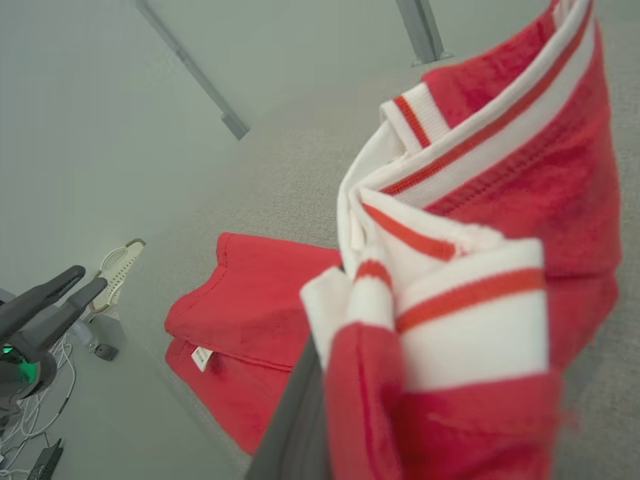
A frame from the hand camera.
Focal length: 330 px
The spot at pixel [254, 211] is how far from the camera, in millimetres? 423mm
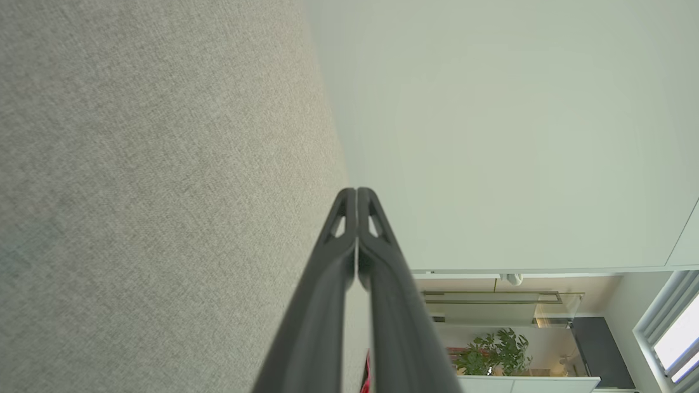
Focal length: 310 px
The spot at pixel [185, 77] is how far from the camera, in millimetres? 166mm
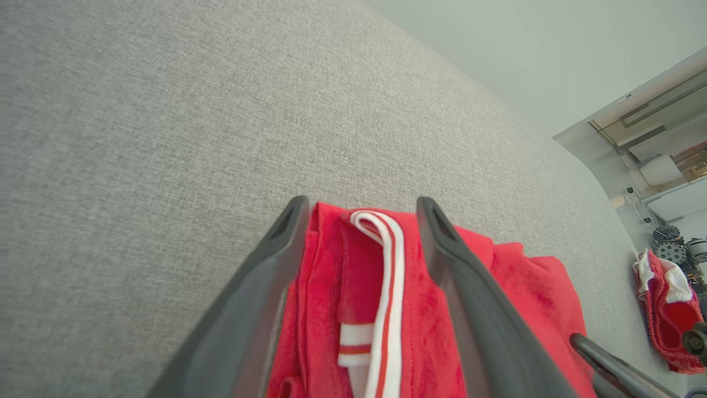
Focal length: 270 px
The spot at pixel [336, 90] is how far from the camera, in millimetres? 184mm
